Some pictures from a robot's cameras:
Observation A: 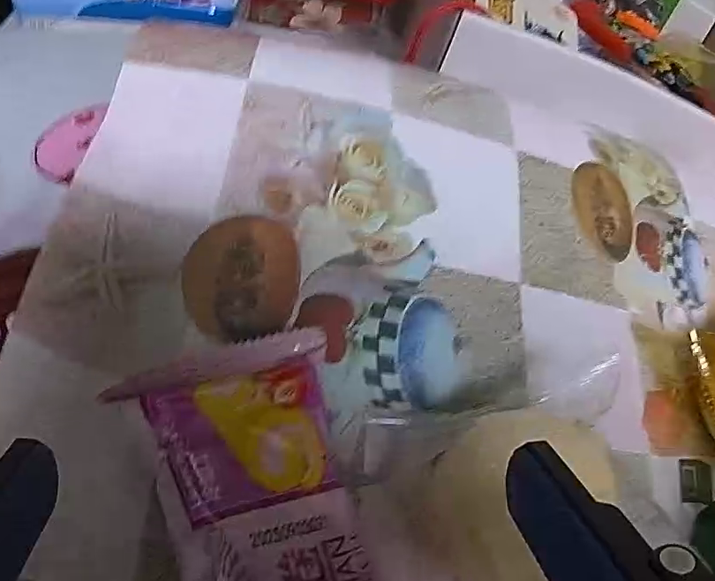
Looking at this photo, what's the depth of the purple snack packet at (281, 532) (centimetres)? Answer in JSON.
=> {"result_cm": 11.1}
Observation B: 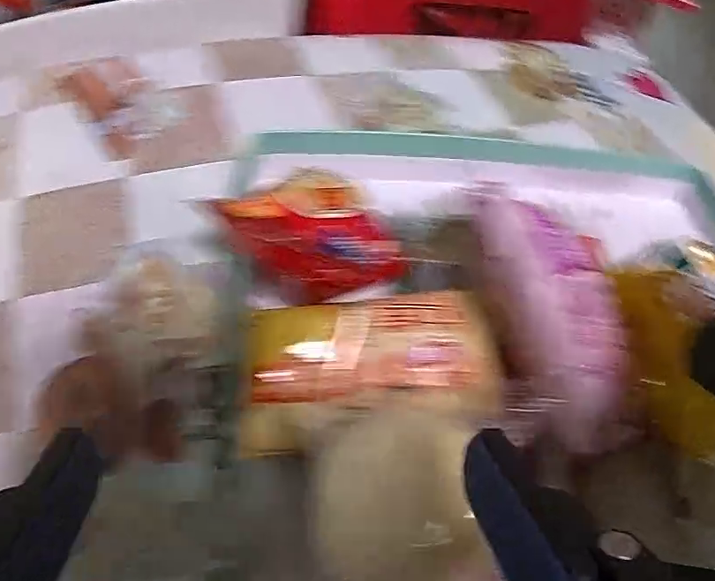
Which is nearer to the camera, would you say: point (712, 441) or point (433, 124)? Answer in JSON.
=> {"result": "point (712, 441)"}
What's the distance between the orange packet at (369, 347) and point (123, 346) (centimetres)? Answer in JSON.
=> {"result_cm": 10.5}
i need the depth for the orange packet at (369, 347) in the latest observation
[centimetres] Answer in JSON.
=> {"result_cm": 17.9}
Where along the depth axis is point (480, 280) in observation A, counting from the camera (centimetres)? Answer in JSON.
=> {"result_cm": 21.1}
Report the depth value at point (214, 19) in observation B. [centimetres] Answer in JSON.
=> {"result_cm": 34.8}
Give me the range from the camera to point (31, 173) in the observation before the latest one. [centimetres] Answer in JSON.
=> {"result_cm": 18.6}
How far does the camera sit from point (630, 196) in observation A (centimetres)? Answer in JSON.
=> {"result_cm": 25.5}
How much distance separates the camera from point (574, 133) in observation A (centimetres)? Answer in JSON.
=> {"result_cm": 26.2}
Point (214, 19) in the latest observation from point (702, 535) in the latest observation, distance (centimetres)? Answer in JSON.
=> {"result_cm": 42.3}
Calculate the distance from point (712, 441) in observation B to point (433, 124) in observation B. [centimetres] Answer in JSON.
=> {"result_cm": 24.7}
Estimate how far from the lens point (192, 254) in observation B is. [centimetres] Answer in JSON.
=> {"result_cm": 24.4}
